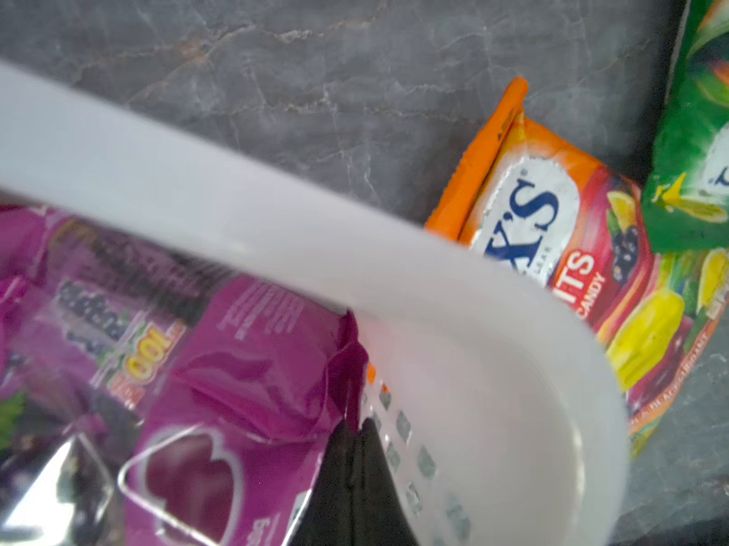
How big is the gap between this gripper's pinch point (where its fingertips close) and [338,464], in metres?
0.024

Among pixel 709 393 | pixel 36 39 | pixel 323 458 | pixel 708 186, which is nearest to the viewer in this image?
pixel 323 458

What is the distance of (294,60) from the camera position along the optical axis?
127 millimetres

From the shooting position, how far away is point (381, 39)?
0.131 meters

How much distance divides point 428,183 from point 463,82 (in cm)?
4.4

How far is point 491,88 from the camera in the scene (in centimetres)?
14.2

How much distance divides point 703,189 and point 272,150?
189 millimetres

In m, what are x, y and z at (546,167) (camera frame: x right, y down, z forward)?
(0.075, -0.041, 0.131)

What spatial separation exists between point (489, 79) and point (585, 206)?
0.067 meters

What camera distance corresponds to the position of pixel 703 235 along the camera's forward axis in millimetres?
139

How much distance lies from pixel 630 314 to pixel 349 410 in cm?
13.1

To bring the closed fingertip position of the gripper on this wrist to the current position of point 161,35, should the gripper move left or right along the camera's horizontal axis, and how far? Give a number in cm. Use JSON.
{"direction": "left", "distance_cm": 7.8}

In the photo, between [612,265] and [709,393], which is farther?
[709,393]

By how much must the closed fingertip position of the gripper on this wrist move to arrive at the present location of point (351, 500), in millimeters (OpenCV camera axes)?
(2, -4, -30)

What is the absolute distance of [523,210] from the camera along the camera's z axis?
132 mm

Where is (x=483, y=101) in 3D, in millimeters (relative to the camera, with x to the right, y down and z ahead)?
(54, -74, 143)

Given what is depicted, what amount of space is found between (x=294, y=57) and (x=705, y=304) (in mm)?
215

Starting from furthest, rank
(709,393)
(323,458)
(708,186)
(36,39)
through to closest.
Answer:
(709,393) > (708,186) > (36,39) > (323,458)

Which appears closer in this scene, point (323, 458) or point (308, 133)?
point (323, 458)

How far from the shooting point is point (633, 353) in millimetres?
148

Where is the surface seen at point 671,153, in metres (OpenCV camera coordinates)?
(0.133, -0.049, 0.140)

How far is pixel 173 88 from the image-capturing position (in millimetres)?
123

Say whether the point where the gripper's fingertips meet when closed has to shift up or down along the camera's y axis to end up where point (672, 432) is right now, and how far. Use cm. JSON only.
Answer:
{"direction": "down", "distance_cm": 4.0}

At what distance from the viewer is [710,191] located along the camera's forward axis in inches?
5.54

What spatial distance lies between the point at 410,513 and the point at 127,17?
7.60 inches

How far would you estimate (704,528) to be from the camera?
0.215 metres

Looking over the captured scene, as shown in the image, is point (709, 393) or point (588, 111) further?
point (709, 393)
